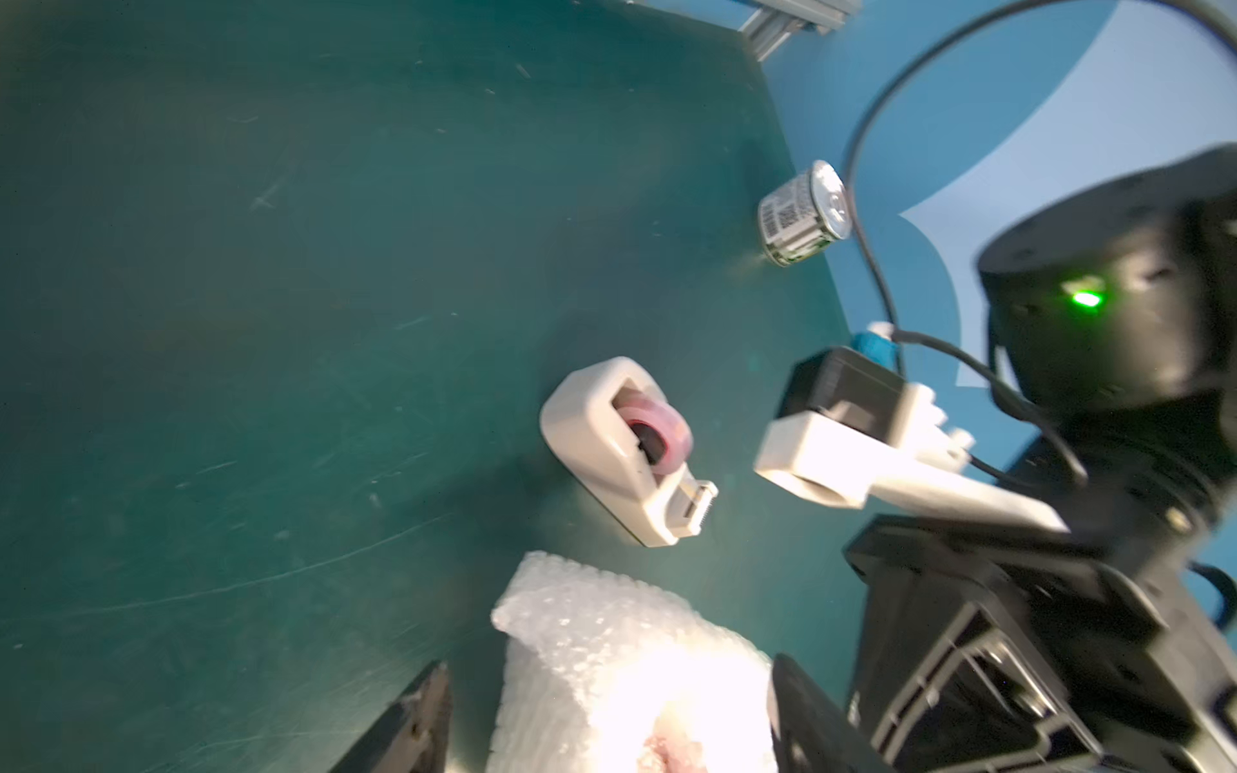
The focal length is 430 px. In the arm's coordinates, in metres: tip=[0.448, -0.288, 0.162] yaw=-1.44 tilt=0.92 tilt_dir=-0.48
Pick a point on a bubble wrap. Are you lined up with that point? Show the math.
Bubble wrap: pixel (623, 663)
Going straight down, the gripper lands at: (434, 570)
Offset right in the picture ≈ 0.051 m
Offset up in the picture ≈ -0.029 m
Picture right, in the arm's axes = (cos(yaw), sin(yaw)) = (cos(-1.44), sin(-1.44)) = (0.130, -0.991)
Picture up, in the arm's axes = (-sin(yaw), cos(yaw)) = (0.991, 0.130)
Move = offset right · picture right + offset up · picture up = 0.051 · (0.130, -0.991) + (-0.029) · (0.991, 0.130) = (-0.022, -0.054) m
Goal = tip + move = (0.448, -0.288) + (-0.022, -0.054) = (0.426, -0.342) m
Distance to move = √((-0.022)² + (-0.054)²) = 0.058 m
Lined up (within 0.02 m)? 0.058 ≥ 0.02, so no
